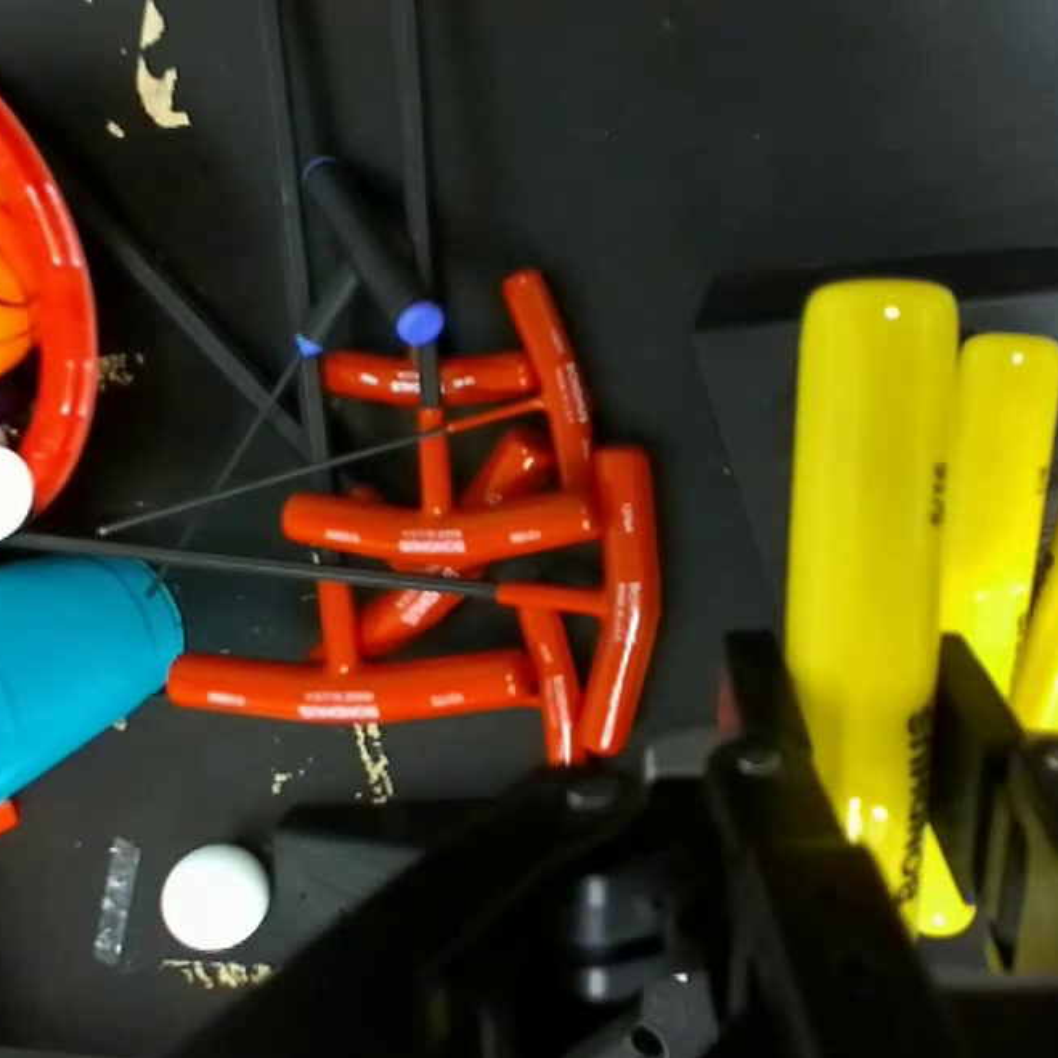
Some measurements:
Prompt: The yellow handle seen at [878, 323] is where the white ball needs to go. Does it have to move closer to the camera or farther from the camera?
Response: closer

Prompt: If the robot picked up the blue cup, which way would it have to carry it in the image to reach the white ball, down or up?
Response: down

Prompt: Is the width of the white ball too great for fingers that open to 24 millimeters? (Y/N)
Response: Y

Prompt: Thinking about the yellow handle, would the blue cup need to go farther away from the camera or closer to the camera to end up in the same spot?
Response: closer

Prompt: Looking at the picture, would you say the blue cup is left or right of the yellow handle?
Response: left

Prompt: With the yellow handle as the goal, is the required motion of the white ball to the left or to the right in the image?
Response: right

